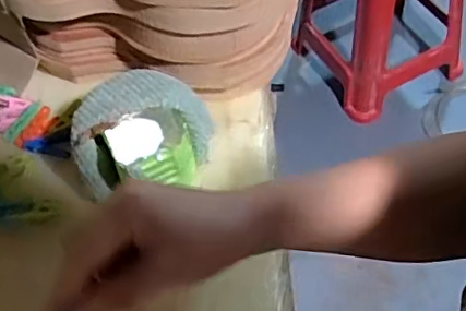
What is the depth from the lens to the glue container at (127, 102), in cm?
64.5
